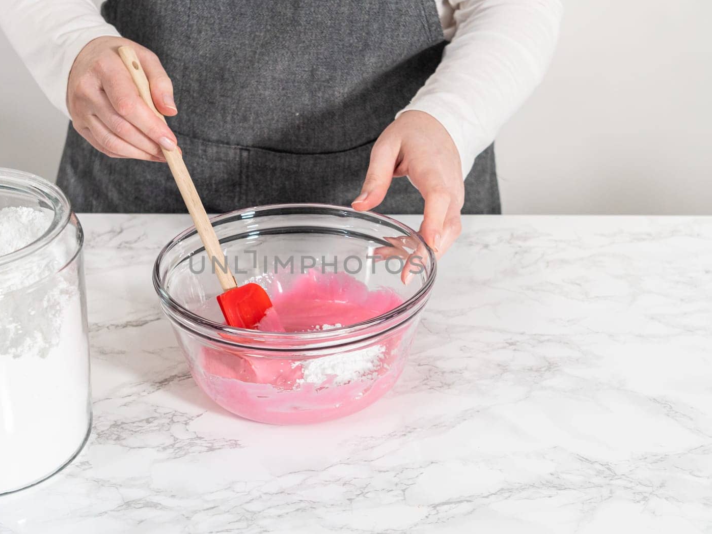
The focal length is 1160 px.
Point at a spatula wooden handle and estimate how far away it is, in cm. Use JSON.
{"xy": [182, 177], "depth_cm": 93.6}
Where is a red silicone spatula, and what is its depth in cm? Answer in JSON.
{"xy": [233, 297], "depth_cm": 91.3}
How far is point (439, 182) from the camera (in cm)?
94.9
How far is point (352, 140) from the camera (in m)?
1.20
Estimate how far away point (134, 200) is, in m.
1.27
